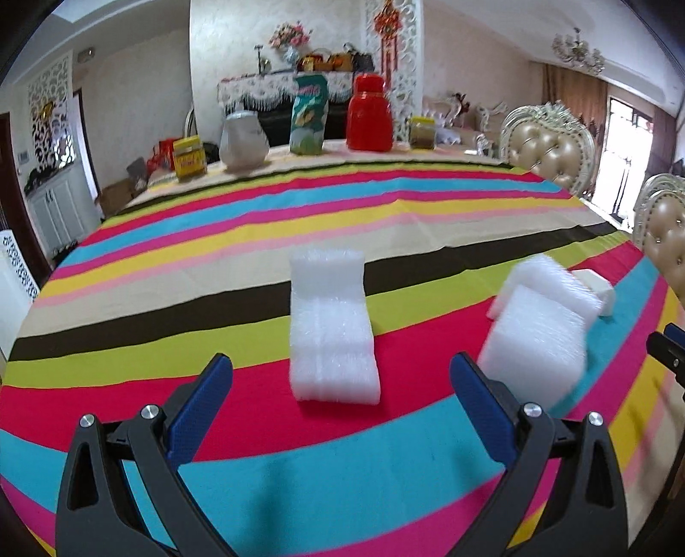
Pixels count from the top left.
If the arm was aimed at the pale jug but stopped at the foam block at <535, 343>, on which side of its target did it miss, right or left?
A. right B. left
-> A
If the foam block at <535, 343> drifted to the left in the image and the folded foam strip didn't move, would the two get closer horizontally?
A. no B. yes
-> B
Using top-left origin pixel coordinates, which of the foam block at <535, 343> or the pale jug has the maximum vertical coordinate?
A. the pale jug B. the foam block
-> B
